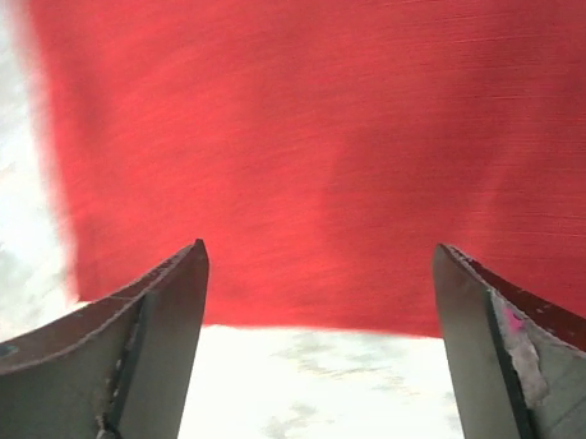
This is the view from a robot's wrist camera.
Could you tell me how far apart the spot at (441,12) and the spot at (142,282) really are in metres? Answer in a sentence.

The spot at (441,12) and the spot at (142,282) sit about 0.134 metres from each other.

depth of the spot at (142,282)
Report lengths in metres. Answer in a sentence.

The estimated depth of the spot at (142,282) from the camera is 0.117 metres.

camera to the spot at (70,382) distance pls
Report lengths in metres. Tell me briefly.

The spot at (70,382) sits 0.074 metres from the camera.

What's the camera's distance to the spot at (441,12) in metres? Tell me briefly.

The depth of the spot at (441,12) is 0.170 metres.

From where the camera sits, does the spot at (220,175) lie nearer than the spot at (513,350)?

No.

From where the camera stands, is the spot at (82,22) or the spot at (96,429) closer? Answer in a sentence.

Between the spot at (82,22) and the spot at (96,429), the one that comes first in depth is the spot at (96,429).

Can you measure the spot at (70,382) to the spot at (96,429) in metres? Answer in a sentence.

The straight-line distance between the spot at (70,382) and the spot at (96,429) is 0.013 metres.

